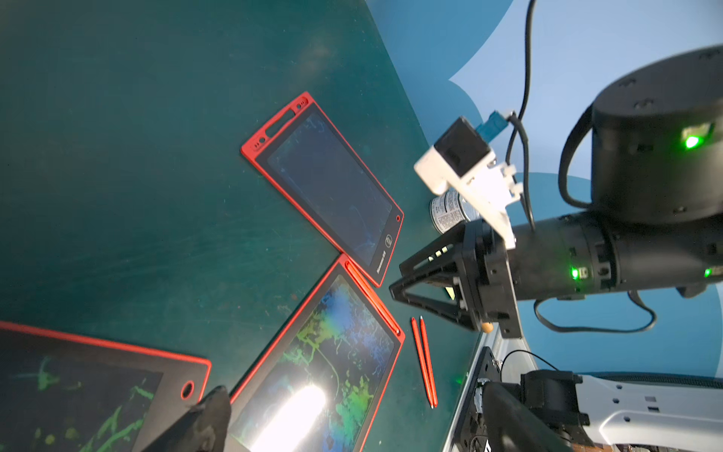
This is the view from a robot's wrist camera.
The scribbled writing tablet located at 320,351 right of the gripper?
no
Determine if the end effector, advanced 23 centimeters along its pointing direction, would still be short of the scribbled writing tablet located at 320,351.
no
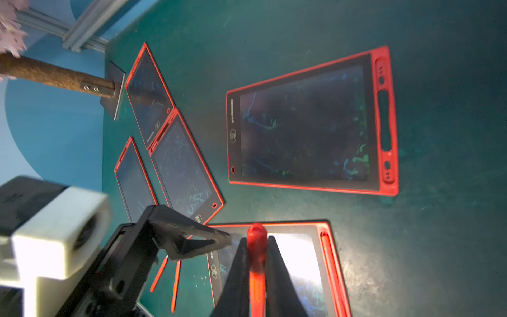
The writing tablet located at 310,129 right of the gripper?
yes
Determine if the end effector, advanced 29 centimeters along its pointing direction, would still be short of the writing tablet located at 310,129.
no
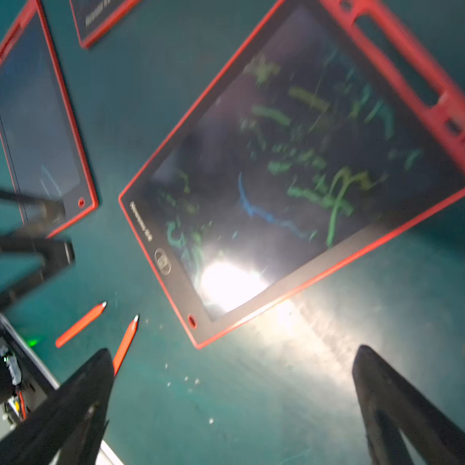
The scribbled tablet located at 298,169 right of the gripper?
yes
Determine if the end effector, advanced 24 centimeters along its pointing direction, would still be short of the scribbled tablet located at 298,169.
no
